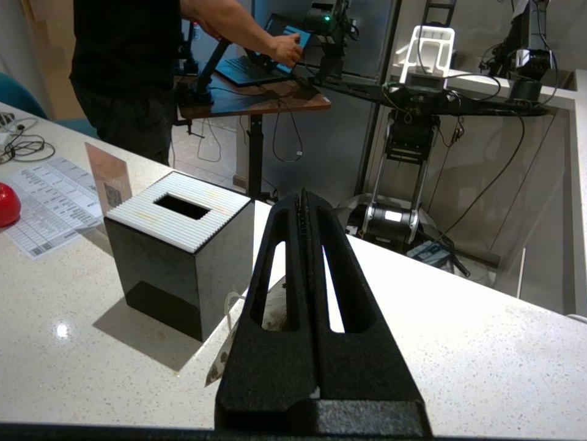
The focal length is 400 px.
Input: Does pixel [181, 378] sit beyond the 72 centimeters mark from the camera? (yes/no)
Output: no
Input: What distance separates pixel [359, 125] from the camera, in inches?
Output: 63.6 inches
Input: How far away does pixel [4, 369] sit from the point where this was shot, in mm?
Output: 455 millimeters
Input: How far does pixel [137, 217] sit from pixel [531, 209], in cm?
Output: 146.0 centimeters
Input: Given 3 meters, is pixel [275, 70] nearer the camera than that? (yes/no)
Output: yes
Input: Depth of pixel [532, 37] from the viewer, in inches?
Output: 50.0 inches
